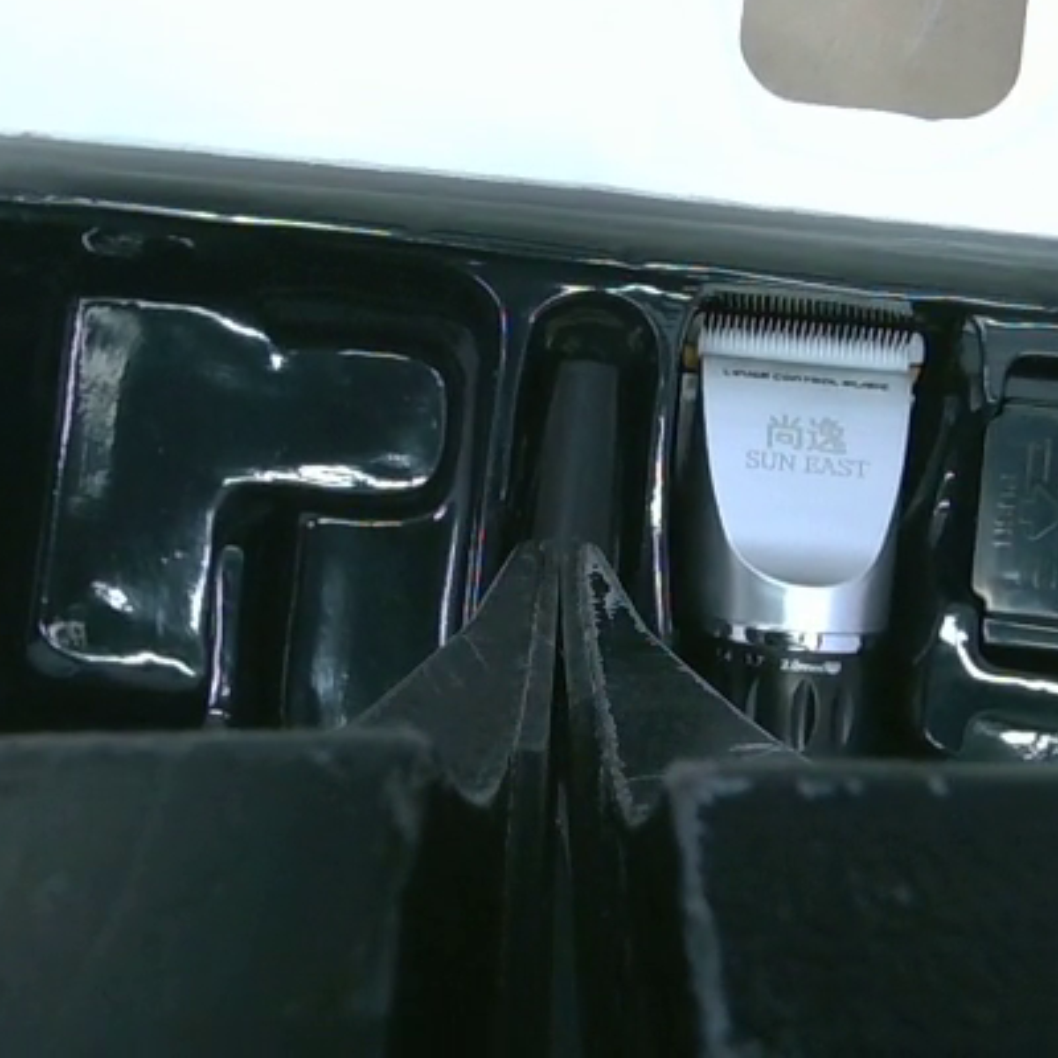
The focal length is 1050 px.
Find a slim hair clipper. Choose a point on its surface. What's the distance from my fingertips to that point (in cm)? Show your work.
Where the fingertips would meet: pixel (561, 565), depth ≈ 14.9 cm
Slim hair clipper: pixel (800, 384), depth ≈ 18.6 cm
Forward = object depth - fingertip depth = 18.6 - 14.9 = 3.7 cm
Right of the fingertips ≈ 4.2 cm
Down from the fingertips ≈ -2.8 cm
Distance = √(forward² + right² + down²) = √(3.7² + 4.2² + (-2.8)²) = 6.3 cm
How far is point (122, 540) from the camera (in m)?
0.212
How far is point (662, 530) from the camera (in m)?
0.177
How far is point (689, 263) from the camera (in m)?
0.179
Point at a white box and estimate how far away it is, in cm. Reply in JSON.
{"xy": [435, 6], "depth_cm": 16.8}
